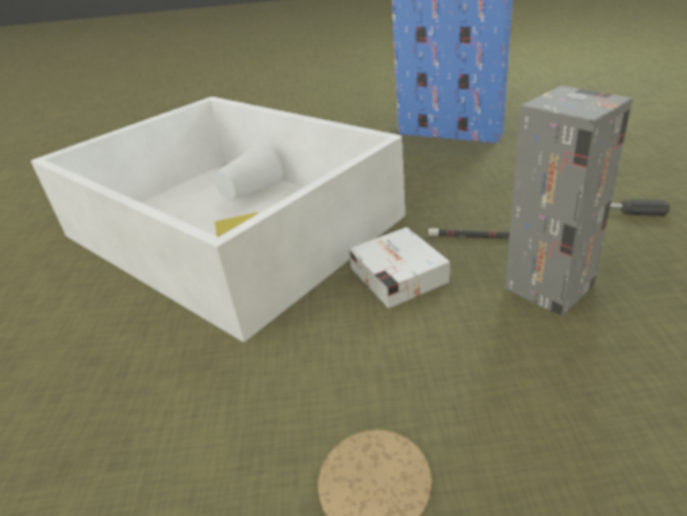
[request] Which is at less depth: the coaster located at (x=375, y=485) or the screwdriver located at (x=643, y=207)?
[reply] Closer: the coaster
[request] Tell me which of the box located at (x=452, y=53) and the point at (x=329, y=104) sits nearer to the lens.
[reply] I'd say the box located at (x=452, y=53).
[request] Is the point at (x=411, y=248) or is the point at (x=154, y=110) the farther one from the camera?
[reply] The point at (x=154, y=110), it's more distant.
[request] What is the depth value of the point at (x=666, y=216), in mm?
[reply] 642 millimeters or so.
